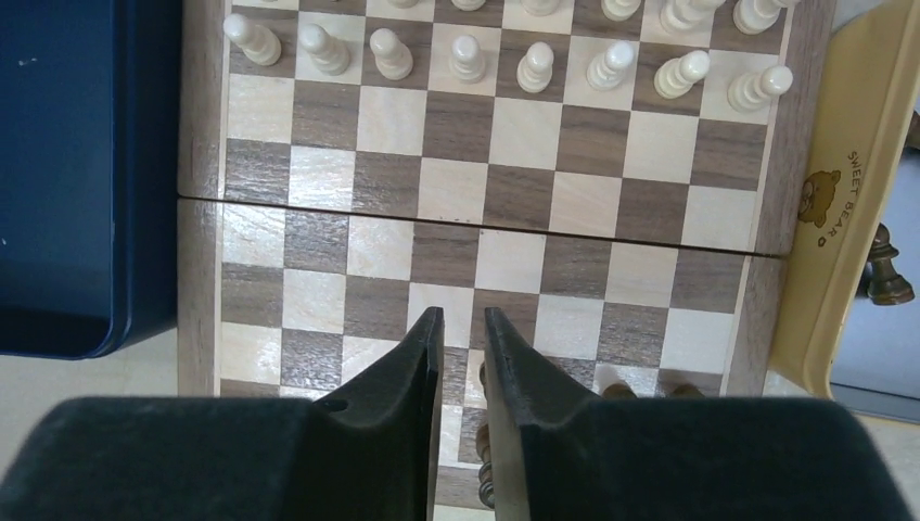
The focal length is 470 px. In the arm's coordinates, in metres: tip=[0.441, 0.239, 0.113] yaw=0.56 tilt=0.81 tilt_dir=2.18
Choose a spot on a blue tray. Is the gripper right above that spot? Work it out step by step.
Blue tray: pixel (90, 49)
Going straight down, the gripper lands at: (475, 287)
Error right in the picture ≈ -0.197 m
Error up in the picture ≈ 0.120 m
Picture right, in the arm's axes = (cos(yaw), sin(yaw)) = (cos(0.56), sin(0.56)) = (0.847, 0.531)
Picture up, in the arm's axes = (-sin(yaw), cos(yaw)) = (-0.531, 0.847)
Move = error right × picture right + error up × picture up = -0.197 × (0.847, 0.531) + 0.120 × (-0.531, 0.847) = (-0.231, -0.003) m
Target = tip + move = (0.441, 0.239) + (-0.231, -0.003) = (0.210, 0.236) m
Length of the move = √((-0.231)² + (-0.003)²) = 0.231 m
Lined up (within 0.02 m)? 0.231 ≥ 0.02, so no
